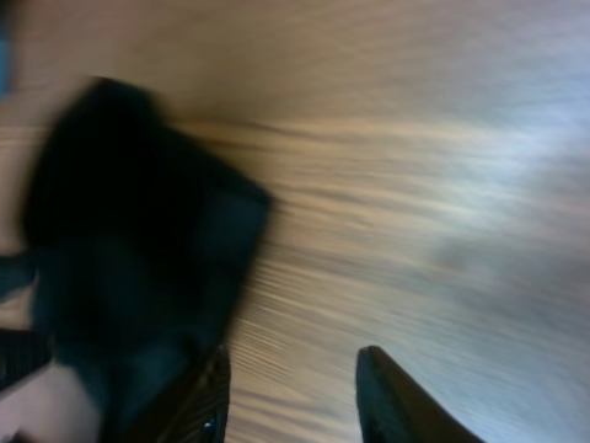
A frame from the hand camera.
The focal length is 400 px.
Looking at the surface at column 384, row 185 and the surface at column 582, row 81, the one further back is the surface at column 384, row 185.
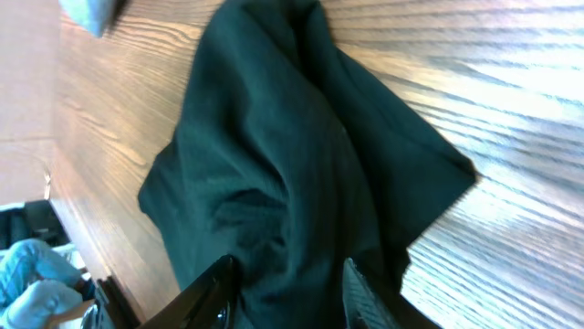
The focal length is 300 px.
Looking at the surface at column 430, row 177 and the surface at column 526, row 124, the one further back is the surface at column 430, row 177.
